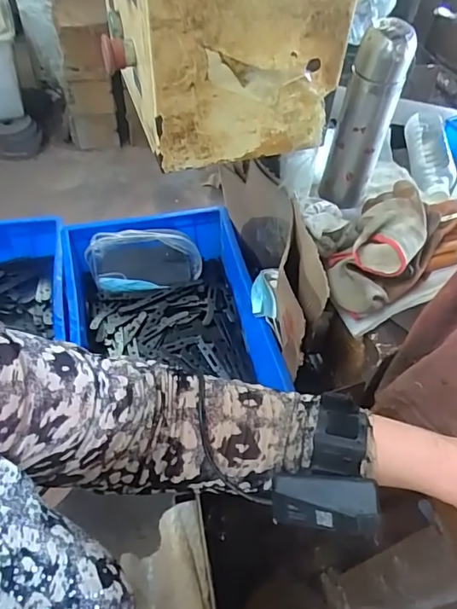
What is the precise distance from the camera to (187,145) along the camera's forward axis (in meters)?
0.519

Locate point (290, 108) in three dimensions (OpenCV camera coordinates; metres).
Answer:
(0.068, -0.214, 0.532)

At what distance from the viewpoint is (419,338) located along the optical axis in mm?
548

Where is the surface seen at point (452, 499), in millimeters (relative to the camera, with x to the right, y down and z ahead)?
(152, 133, 331)

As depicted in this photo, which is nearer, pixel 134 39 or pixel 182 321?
pixel 134 39

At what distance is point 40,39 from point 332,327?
2420mm

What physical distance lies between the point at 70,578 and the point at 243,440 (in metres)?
0.141

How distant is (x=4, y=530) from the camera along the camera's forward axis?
232 millimetres

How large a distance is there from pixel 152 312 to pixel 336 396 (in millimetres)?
551

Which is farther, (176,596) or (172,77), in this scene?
(176,596)

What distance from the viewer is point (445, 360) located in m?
0.458

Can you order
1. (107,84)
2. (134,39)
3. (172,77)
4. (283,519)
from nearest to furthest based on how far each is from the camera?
(283,519) → (172,77) → (134,39) → (107,84)

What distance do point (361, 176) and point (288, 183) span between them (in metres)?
0.114

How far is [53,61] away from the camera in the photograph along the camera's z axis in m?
2.456

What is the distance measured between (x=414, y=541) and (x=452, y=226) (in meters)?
0.378

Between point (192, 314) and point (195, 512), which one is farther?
point (192, 314)

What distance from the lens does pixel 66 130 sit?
2.465 metres

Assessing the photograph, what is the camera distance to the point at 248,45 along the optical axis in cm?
45.4

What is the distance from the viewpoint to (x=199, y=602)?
53.5 centimetres

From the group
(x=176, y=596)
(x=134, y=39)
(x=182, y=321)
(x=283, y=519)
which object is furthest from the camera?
(x=182, y=321)

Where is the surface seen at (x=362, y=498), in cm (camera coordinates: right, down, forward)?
(8.7, 12.5, 31.3)

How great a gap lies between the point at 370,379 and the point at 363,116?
0.332m

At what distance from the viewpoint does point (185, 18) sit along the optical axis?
16.58 inches
